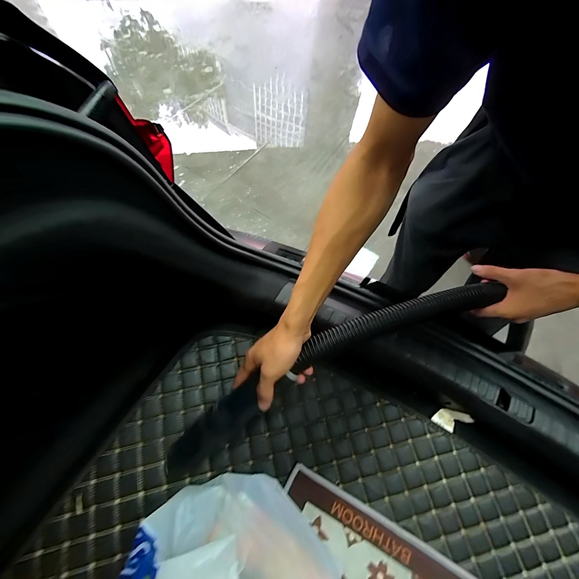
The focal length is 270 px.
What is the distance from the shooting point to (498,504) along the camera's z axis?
17.98 inches

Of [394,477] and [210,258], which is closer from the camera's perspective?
[210,258]

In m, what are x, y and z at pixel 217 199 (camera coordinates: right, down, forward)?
(-0.402, -0.501, 1.493)

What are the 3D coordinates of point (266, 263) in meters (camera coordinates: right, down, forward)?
(-0.043, -0.049, 0.501)

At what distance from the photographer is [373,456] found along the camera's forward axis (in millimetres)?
482

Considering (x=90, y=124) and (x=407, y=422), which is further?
(x=407, y=422)

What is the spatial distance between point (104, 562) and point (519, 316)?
71.5 centimetres

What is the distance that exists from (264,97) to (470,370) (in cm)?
126.9

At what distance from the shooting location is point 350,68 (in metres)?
2.27

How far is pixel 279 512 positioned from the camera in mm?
412

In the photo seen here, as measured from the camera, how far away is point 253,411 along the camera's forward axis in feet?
1.38

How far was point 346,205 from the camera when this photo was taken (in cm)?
31.8

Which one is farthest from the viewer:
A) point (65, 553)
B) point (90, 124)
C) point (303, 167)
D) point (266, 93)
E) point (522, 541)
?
point (303, 167)

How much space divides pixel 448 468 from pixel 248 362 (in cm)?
40.9

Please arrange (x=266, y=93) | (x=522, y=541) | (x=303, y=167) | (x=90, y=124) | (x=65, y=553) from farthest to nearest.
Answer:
(x=303, y=167) → (x=266, y=93) → (x=522, y=541) → (x=65, y=553) → (x=90, y=124)

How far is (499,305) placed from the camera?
1.333 ft

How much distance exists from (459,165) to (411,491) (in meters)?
0.58

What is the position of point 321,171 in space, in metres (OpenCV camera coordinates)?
(0.196, -0.725, 1.654)

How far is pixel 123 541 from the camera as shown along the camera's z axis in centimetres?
41.0

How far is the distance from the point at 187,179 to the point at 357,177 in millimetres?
1540

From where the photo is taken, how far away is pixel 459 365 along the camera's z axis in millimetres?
455

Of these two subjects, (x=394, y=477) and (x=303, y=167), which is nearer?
(x=394, y=477)

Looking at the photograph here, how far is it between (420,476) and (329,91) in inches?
101.32
